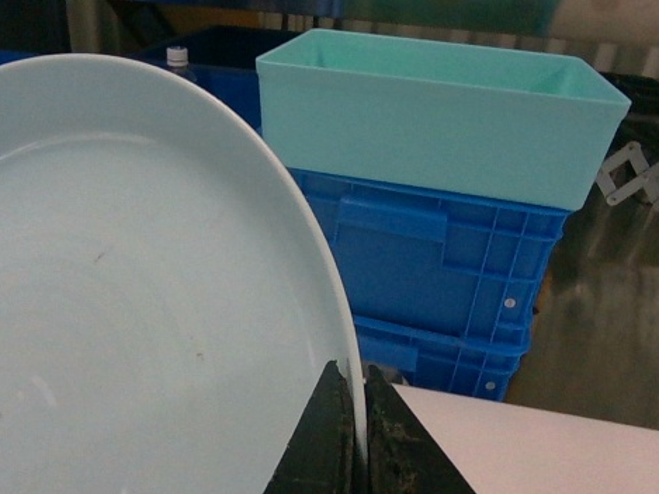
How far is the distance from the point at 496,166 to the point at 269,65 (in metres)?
0.22

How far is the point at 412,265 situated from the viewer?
0.58 m

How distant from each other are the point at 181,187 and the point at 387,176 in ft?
1.37

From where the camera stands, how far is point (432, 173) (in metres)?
0.52

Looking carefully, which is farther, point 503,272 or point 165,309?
point 503,272

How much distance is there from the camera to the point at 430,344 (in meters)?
0.61

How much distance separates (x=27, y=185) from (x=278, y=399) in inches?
3.44

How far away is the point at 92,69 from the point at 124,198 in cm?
3.0

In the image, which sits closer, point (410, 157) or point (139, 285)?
point (139, 285)

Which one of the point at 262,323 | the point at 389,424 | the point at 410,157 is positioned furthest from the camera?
the point at 410,157

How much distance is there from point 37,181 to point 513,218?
46.0cm

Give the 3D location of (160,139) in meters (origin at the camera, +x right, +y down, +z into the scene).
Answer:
(-0.039, -0.025, 0.129)

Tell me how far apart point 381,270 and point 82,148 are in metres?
0.47

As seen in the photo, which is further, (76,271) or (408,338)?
(408,338)

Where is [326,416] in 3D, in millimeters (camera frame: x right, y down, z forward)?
(-1, 25, 82)

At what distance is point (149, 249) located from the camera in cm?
12.8

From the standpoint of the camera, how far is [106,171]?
13.5 centimetres

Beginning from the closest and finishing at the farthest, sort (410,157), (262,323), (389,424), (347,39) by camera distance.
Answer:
(389,424) < (262,323) < (410,157) < (347,39)

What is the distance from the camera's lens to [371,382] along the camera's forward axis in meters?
0.09

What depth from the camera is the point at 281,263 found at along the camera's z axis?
0.369ft

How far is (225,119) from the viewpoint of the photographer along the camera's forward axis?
10.9cm

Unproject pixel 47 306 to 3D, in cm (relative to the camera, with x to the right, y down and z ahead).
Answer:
(-6.8, 1.5, 13.2)

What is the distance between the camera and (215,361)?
0.385 feet
